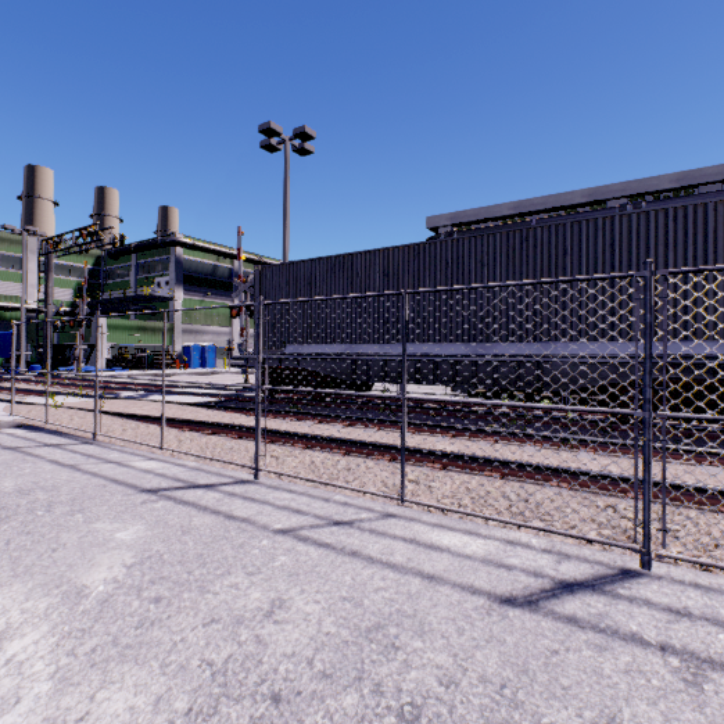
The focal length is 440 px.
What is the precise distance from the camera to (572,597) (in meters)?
2.86

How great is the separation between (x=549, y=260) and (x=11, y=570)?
29.4 ft

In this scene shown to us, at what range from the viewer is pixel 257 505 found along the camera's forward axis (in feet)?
15.3

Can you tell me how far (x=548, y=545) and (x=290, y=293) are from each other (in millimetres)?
10442

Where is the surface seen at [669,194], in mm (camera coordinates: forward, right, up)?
(21737, 15684, 8547)

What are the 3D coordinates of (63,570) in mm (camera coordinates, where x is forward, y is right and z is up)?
(3459, -2224, -1553)

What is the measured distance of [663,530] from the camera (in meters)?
3.14

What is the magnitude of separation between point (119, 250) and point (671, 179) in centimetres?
5501

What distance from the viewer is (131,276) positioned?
5510 centimetres

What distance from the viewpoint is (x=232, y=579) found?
315 centimetres

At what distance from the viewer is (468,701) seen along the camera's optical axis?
6.62ft

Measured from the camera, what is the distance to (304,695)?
7.06ft

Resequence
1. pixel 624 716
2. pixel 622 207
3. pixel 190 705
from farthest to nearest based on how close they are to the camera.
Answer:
1. pixel 622 207
2. pixel 190 705
3. pixel 624 716

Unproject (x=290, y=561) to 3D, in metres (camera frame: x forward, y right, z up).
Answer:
(3.42, -0.53, -1.50)

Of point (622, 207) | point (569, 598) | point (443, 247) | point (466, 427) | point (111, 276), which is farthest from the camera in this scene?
point (111, 276)

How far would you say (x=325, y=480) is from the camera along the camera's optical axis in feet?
17.4

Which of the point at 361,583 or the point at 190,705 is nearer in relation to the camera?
the point at 190,705

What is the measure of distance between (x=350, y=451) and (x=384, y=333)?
514 cm

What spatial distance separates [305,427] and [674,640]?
22.5 ft

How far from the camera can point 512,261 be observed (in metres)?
9.07

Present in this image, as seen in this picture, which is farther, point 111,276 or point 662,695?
point 111,276

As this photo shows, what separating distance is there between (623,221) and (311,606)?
8323mm

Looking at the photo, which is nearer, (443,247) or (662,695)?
(662,695)
